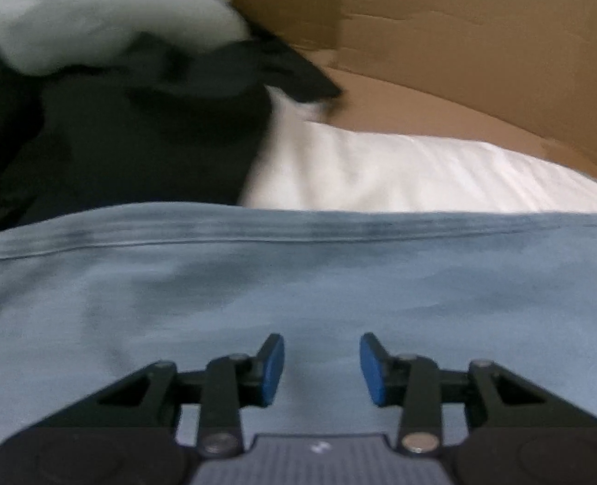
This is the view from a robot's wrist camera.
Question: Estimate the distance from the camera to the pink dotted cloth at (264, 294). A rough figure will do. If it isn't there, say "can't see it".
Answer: can't see it

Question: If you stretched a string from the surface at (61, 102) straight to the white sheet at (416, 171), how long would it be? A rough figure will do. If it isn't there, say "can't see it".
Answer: approx. 26 centimetres

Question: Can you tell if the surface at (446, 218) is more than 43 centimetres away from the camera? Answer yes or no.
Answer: no

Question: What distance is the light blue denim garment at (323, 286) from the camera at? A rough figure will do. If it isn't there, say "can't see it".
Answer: approx. 17 centimetres

